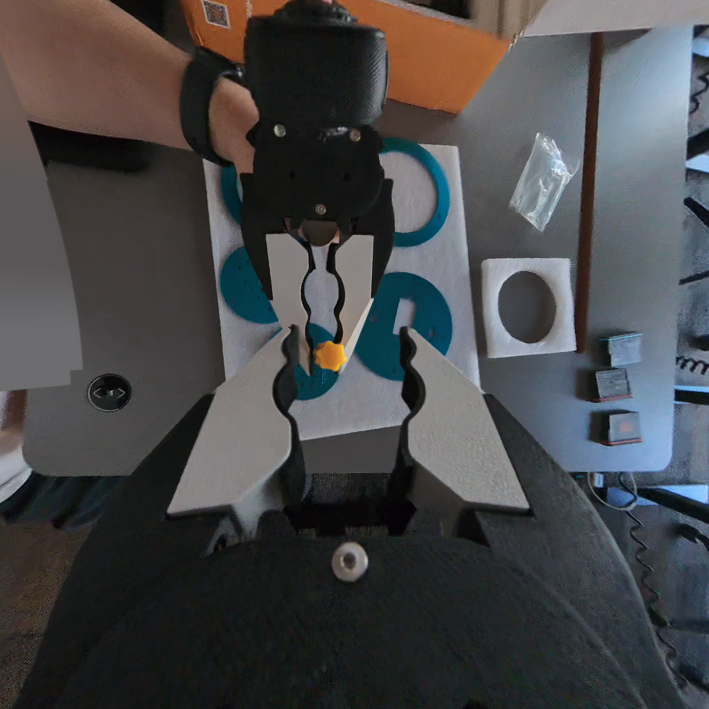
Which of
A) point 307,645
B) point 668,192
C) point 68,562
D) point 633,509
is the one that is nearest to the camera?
point 307,645

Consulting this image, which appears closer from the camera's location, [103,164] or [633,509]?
[103,164]

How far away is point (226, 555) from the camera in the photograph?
0.05 meters

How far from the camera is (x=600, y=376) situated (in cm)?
38.3

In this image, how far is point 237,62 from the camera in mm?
298

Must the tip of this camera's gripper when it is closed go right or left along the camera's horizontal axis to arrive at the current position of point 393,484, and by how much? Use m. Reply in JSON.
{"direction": "right", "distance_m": 0.139}

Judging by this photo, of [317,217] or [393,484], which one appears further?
[393,484]

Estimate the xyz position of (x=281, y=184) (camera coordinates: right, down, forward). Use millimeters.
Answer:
(-41, -95, 166)

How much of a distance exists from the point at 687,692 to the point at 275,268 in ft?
8.22

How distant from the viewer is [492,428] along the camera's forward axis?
8.0 cm

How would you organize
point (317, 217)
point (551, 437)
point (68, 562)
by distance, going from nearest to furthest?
point (317, 217), point (551, 437), point (68, 562)

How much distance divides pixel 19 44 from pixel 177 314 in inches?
7.55

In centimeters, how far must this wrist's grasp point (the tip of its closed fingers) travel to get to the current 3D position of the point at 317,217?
7.4

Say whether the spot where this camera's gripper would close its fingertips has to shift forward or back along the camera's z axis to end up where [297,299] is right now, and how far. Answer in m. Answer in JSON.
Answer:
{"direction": "forward", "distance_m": 0.042}

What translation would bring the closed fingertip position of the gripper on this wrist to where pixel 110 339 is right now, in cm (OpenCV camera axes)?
(-22.3, -0.1, 12.1)

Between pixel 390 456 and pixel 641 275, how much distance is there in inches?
16.82

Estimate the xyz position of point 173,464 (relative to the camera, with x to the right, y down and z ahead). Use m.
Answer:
(-0.043, 0.026, 0.071)

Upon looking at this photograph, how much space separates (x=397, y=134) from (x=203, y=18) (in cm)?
20.0

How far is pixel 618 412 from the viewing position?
0.40m

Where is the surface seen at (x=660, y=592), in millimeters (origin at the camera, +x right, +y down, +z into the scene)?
(1351, 1051, 1316)

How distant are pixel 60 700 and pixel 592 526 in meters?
0.09

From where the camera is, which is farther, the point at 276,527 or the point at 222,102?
the point at 222,102

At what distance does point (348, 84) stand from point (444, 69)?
0.30 m

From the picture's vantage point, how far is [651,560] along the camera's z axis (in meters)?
1.31

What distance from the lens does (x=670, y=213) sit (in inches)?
16.59

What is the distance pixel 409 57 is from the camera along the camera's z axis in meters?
0.28

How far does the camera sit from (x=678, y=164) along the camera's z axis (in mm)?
424
